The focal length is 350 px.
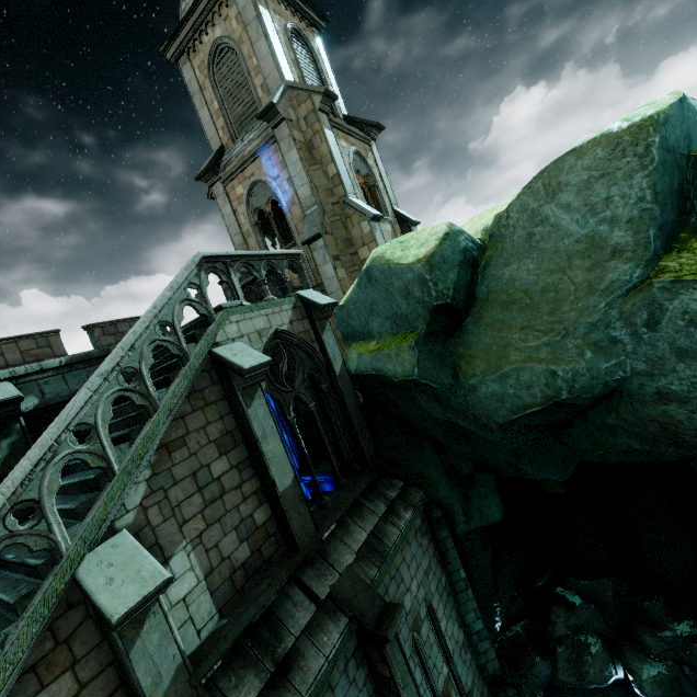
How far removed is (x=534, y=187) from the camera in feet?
14.7

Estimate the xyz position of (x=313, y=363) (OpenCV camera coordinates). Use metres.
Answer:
(-0.96, 0.41, 9.69)

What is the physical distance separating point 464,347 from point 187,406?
5049 mm

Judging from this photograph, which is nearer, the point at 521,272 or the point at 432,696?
the point at 521,272

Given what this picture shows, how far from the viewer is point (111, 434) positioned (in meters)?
6.72

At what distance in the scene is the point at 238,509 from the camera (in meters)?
6.81

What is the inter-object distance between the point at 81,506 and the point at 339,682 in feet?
17.8

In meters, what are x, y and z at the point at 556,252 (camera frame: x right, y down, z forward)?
(2.53, -1.17, 4.29)

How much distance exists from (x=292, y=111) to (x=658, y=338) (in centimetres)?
1436

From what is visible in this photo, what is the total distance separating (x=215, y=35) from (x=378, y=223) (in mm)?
10632

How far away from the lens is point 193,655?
5430 millimetres

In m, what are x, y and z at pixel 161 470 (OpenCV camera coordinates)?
(-3.15, 2.06, 5.91)

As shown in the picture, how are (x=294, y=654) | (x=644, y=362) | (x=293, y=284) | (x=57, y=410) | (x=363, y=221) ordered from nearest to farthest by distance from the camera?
1. (x=644, y=362)
2. (x=294, y=654)
3. (x=57, y=410)
4. (x=363, y=221)
5. (x=293, y=284)

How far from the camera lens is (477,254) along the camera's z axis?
16.8ft

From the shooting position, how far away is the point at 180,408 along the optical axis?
6.43 m

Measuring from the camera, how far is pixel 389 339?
251 inches

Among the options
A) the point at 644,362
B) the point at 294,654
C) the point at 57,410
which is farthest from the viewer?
the point at 57,410

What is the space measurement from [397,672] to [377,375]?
228 inches

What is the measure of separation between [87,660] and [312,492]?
24.5ft

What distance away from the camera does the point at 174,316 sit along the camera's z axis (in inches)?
264

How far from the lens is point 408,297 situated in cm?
541

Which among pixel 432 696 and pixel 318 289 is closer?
pixel 432 696
